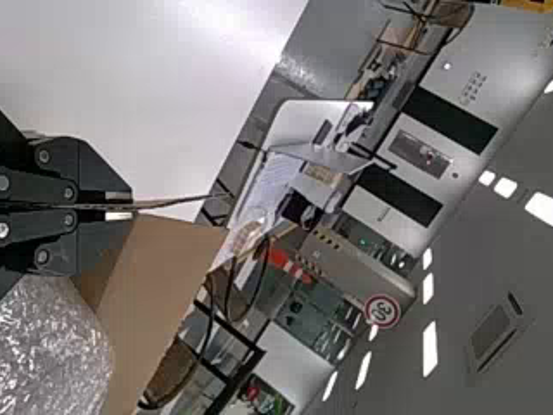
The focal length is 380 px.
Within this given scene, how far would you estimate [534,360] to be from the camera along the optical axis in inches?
116.33

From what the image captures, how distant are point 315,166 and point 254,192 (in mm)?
422

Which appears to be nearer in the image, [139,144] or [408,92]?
[139,144]

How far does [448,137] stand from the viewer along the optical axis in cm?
960.0

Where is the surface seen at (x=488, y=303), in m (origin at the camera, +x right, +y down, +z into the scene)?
(2.520, 1.144, 4.387)

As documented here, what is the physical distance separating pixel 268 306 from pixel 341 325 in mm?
2491

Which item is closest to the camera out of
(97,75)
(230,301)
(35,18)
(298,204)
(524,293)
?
(35,18)

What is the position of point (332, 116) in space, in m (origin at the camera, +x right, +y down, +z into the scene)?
(0.214, -0.346, 1.420)

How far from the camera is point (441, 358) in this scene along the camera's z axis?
4651 millimetres

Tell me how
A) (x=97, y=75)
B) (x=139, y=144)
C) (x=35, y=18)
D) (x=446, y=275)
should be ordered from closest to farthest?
(x=35, y=18) → (x=97, y=75) → (x=139, y=144) → (x=446, y=275)

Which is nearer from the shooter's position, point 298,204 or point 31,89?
point 31,89

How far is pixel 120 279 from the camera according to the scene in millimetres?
239

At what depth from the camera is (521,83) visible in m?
8.725

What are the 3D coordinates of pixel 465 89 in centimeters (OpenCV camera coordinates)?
(474.0, -297.0, 922.7)

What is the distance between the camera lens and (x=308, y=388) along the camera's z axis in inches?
387.85

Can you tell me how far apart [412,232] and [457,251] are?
3319 mm

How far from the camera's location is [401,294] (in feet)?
25.614

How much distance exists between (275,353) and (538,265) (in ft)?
25.683

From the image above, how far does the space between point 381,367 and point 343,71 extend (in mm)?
5445

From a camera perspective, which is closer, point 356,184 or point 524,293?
point 524,293

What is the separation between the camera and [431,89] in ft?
31.410

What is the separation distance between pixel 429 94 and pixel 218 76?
1041.4cm

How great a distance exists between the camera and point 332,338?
11.156 metres
